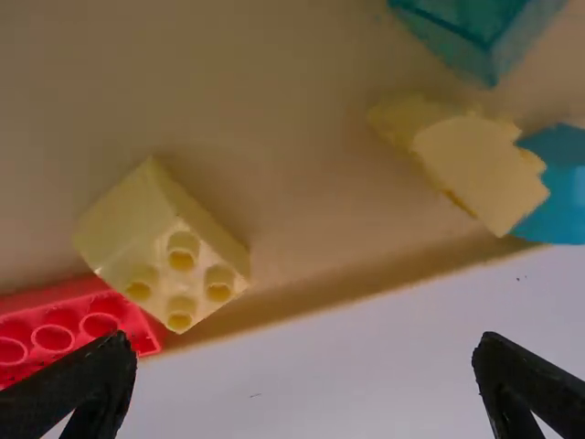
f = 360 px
(1) Estimate the left/right move needed to align the gripper with the red block at (68,330). Measure in cm. Return JSON. Use signs: + is left.
Solution: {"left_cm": 8.0}
(2) What forward advance puts the fingertips level with the red block at (68,330)? Measure in cm. Return JSON.
Solution: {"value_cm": 2.2}
